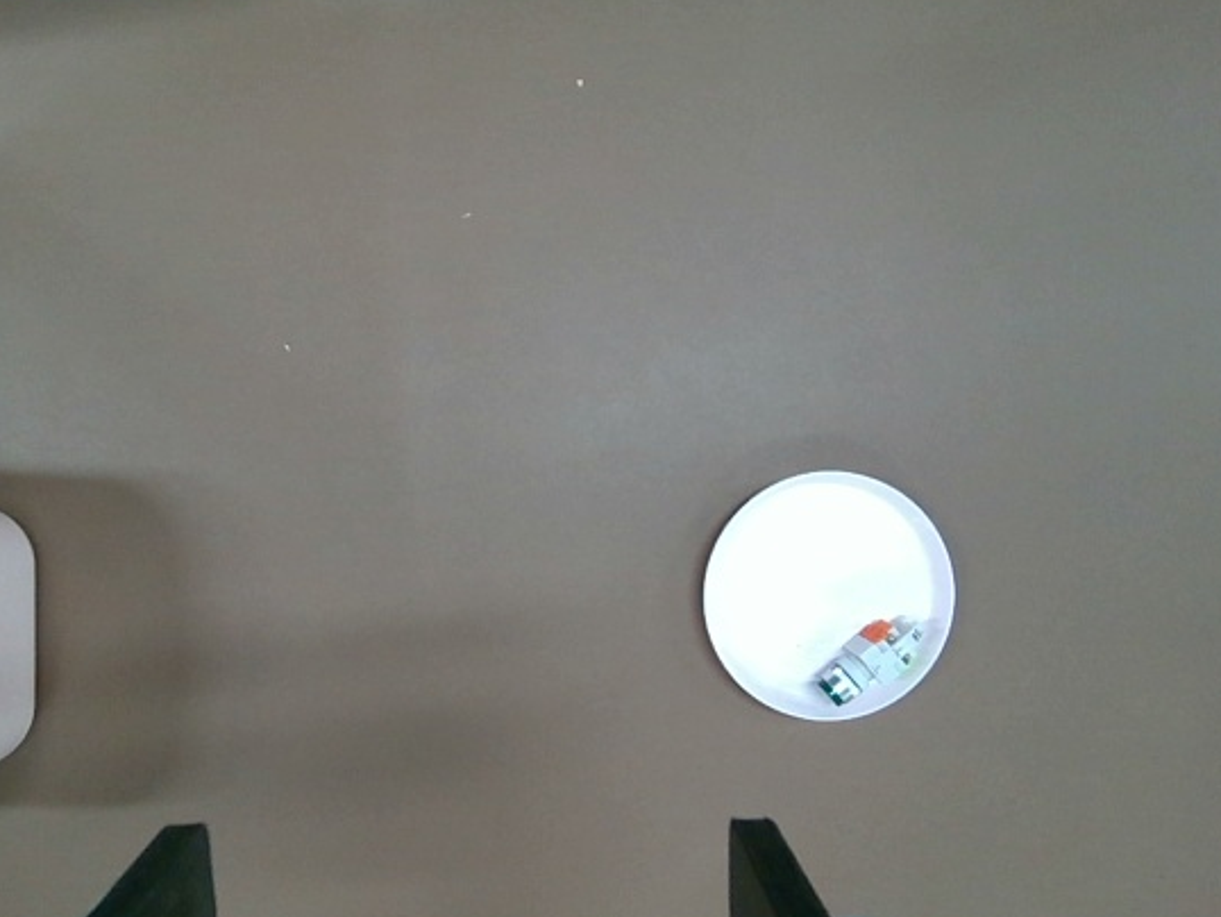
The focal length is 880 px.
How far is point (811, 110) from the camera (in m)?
0.646
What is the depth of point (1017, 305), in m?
0.649
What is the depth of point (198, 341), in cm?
66.4
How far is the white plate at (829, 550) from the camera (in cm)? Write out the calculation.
Physical span ≈ 18.3 cm
Opposite edges: (704, 596), (954, 596)
Span in pixels = 954 − 704 = 250 px
Distance from the camera = focal length × physical span ÷ span in pixels = 880 × 18.3 ÷ 250 = 64.4 cm
